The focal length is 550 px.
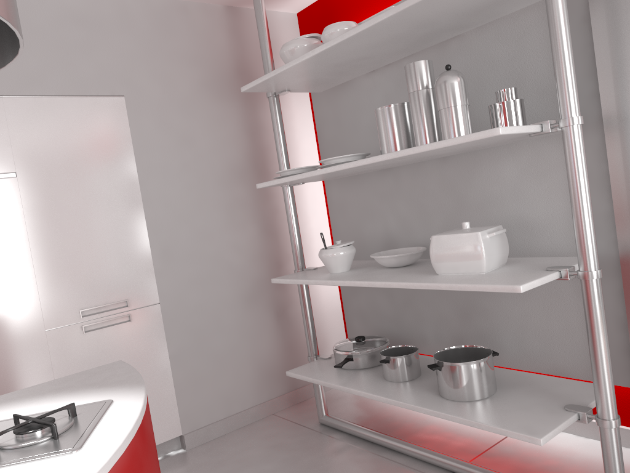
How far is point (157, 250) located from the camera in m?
3.09

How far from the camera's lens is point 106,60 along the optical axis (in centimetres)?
297

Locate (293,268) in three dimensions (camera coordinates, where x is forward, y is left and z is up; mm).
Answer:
(3655, 146, -212)

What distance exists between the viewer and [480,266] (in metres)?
2.06

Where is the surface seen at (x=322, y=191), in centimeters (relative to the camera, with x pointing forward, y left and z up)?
(384, -5, 31)

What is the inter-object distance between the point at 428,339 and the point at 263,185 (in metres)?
1.18

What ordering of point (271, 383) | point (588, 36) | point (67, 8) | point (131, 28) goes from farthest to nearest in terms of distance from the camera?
point (271, 383), point (131, 28), point (67, 8), point (588, 36)

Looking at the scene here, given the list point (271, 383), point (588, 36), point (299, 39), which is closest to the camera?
point (588, 36)

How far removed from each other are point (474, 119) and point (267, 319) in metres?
1.82

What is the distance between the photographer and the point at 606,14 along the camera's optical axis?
1.90 meters

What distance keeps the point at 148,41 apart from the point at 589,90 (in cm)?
232

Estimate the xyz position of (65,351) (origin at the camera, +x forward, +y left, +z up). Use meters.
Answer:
(2.77, 1.27, -0.59)

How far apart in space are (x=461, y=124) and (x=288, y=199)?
1.36 metres

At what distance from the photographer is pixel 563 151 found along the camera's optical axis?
85.1 inches

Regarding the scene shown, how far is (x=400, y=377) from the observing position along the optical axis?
2507 mm

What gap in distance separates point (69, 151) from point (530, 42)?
2.26 metres

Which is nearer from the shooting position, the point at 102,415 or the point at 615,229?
the point at 102,415

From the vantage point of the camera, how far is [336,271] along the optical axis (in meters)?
2.72

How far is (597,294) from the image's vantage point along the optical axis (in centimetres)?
181

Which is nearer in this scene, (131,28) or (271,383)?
(131,28)

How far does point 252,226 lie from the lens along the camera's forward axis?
3.48 m

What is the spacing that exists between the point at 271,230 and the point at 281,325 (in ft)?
2.06

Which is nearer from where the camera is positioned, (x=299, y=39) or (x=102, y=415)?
(x=102, y=415)
